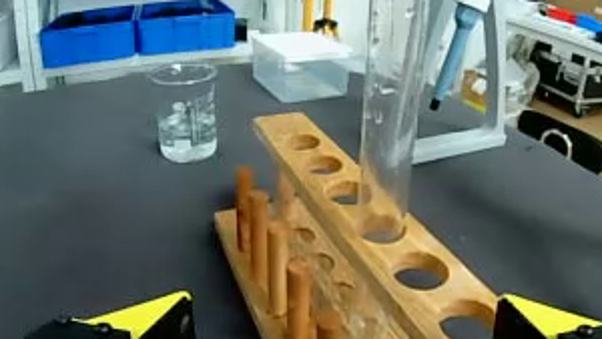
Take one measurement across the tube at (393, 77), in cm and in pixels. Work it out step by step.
Physical span ≈ 1.9 cm
Edge pixels: (366, 76), (423, 80)
Span in the image = √((423 - 366)² + (80 - 76)²) = 57 px
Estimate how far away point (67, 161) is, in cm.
36.8
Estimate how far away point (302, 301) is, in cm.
17.4
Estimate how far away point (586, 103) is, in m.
2.923
